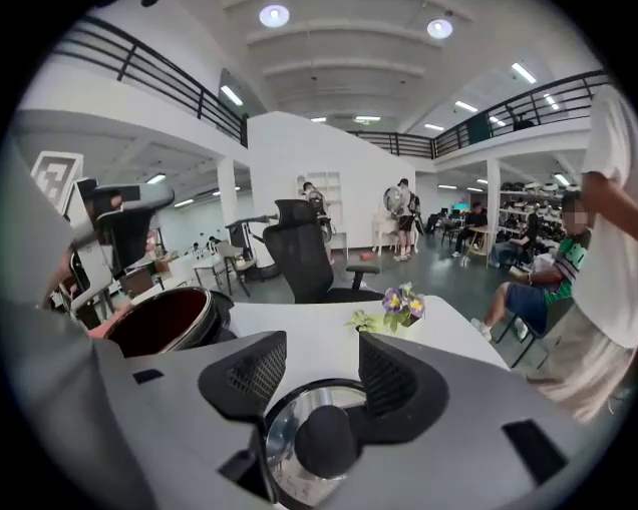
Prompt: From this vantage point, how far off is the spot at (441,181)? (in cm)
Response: 483.9 cm

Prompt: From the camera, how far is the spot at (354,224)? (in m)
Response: 3.523 m

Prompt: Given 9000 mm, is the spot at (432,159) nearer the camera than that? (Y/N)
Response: Y

